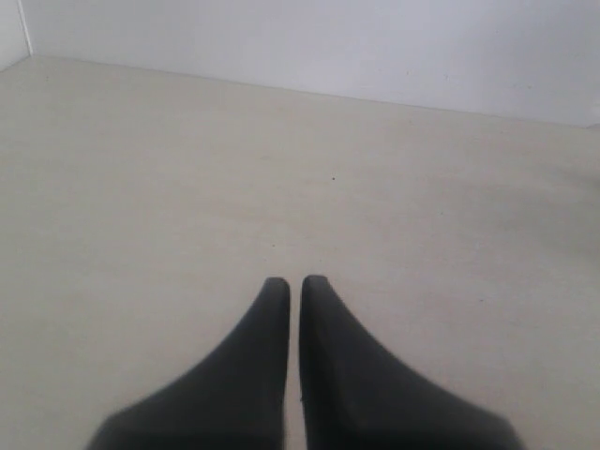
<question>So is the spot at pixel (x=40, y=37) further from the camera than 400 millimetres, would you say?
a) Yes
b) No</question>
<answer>a</answer>
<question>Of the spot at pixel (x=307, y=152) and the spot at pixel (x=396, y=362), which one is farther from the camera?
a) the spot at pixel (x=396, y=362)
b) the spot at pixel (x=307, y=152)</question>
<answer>b</answer>
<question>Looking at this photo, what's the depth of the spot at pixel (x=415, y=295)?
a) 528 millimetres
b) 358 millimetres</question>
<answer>b</answer>
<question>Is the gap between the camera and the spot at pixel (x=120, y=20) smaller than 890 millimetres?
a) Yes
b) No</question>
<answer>a</answer>
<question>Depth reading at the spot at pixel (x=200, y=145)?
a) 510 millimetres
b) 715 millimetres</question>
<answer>a</answer>
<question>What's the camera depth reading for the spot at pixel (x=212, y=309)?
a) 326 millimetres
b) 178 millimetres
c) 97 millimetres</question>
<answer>a</answer>
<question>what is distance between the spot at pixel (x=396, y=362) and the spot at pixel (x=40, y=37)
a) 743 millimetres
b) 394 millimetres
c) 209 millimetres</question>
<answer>a</answer>
